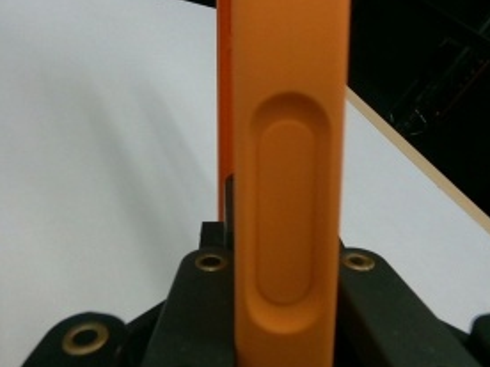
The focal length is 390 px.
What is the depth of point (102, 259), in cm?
19.7
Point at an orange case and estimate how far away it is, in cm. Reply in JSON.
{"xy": [286, 34], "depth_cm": 4.3}
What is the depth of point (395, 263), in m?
0.29
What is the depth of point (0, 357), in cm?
14.8
